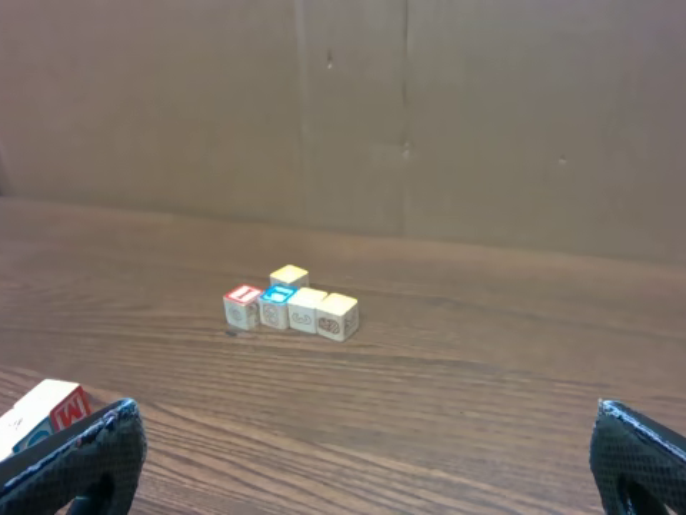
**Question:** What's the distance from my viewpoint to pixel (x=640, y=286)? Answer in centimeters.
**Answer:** The camera is 49.2 centimeters from pixel (x=640, y=286).

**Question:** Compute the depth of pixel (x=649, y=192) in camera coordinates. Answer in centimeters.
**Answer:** 51.3 centimeters from the camera.

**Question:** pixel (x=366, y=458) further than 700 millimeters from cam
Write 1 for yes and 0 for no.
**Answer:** 0

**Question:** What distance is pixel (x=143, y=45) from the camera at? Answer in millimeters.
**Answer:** Around 684 millimeters.

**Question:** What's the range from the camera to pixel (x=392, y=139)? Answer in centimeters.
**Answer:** It's roughly 59.7 centimeters from the lens.

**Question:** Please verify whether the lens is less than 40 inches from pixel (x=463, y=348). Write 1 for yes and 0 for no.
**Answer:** 1

